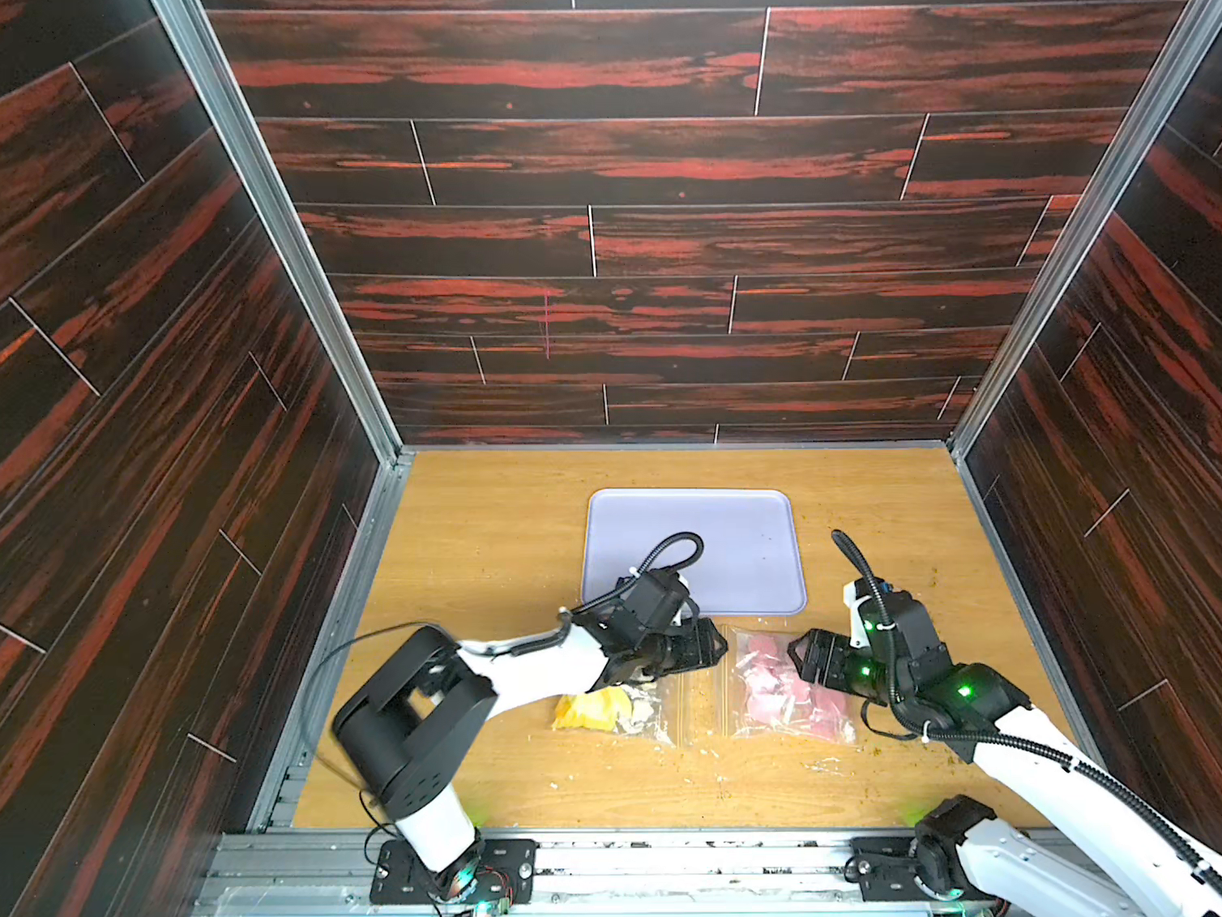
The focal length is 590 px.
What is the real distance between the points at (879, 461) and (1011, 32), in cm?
69.0
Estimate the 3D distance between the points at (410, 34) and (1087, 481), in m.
1.093
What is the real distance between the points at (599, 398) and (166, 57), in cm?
72.4
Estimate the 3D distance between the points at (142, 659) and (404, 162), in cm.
69.9
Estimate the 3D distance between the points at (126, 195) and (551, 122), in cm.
48.7
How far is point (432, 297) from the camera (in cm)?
97.9
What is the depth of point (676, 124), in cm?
77.4
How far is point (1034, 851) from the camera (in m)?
0.589
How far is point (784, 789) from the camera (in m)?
0.818
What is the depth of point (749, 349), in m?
1.058
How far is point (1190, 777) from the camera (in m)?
0.731
